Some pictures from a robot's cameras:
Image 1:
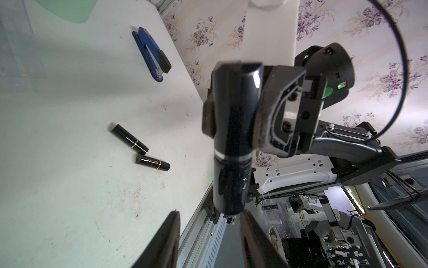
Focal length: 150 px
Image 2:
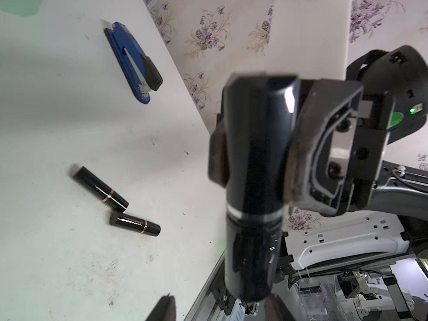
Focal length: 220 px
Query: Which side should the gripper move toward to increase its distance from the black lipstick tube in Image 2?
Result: Right
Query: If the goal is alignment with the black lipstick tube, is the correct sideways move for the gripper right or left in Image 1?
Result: Left
